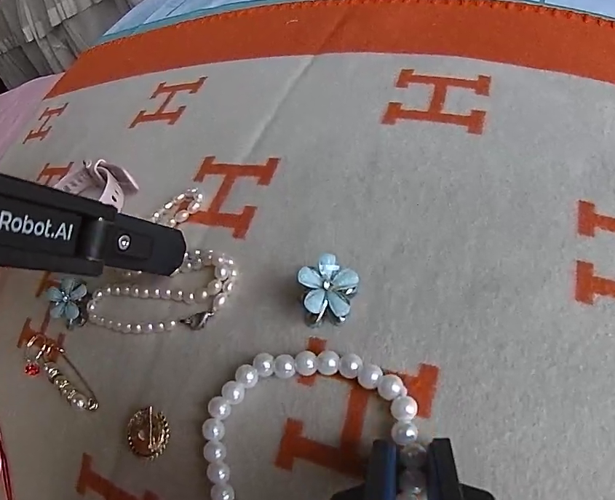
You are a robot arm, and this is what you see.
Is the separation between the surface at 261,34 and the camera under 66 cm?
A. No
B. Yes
B.
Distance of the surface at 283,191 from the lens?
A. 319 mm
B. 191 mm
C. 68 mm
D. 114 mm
B.
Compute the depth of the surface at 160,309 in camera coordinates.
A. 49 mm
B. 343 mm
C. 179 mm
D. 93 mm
C.
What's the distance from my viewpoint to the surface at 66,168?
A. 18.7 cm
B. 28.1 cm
B.
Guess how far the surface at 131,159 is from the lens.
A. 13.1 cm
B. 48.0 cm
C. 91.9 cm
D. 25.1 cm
D.
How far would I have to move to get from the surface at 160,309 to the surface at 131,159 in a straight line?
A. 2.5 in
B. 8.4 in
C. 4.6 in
C.
